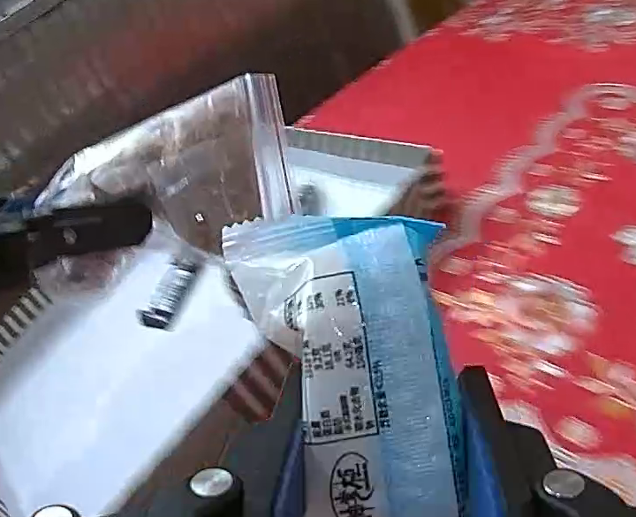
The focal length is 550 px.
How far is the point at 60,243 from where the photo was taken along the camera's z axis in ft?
0.57

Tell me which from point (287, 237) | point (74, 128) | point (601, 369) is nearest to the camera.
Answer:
point (287, 237)

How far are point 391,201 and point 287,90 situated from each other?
18.97 inches

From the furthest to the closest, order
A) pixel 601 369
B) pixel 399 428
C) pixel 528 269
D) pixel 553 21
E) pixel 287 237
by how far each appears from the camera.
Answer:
1. pixel 553 21
2. pixel 528 269
3. pixel 601 369
4. pixel 287 237
5. pixel 399 428

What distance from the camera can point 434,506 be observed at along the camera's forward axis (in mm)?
95

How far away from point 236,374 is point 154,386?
9.2cm

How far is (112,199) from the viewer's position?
0.638ft

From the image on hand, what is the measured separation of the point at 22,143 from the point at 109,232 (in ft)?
1.44

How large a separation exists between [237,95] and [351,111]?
0.26 m

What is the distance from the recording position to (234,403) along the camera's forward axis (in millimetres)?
244

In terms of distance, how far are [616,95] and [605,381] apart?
0.24m

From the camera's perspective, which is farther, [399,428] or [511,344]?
[511,344]

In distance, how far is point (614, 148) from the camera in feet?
0.99

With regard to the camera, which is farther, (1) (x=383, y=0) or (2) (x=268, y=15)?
(1) (x=383, y=0)

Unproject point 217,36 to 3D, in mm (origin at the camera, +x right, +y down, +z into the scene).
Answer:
(-130, -272, 630)

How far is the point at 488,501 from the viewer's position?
0.08m

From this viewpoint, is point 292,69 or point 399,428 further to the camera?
point 292,69

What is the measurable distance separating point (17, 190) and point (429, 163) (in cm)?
47.3

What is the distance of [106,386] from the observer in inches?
12.76

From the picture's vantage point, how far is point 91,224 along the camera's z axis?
0.19 metres

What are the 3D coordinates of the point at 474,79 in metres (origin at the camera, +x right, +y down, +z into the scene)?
(0.129, -0.150, 0.425)

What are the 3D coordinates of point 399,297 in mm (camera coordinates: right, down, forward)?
(16, 8, 108)

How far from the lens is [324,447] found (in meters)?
0.10
